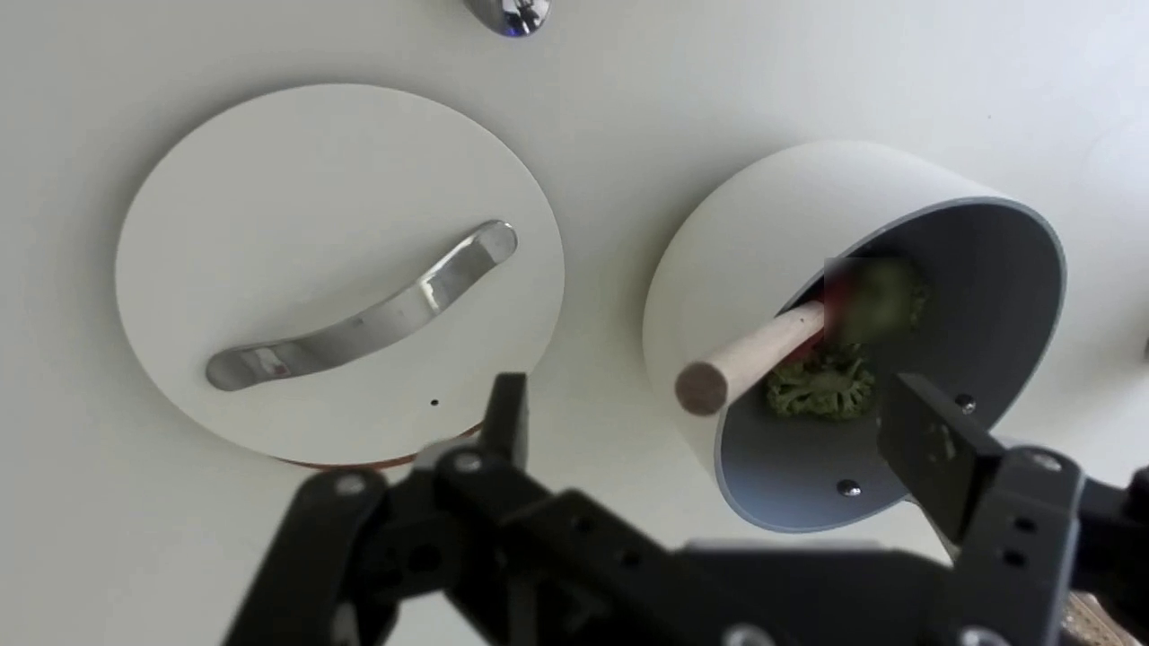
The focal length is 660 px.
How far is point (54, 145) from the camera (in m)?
0.262
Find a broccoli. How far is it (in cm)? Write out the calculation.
Pixel: (820, 387)
Opposite edges: (767, 387), (873, 382)
Span in pixels = √((873 - 767)² + (387 - 382)²) = 106 px
Actual span ≈ 6.9 cm
Depth = focal length × actual span / span in pixels = 660 × 6.9 / 106 = 43.0 cm
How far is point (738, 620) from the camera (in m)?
0.072
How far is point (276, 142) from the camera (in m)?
0.278
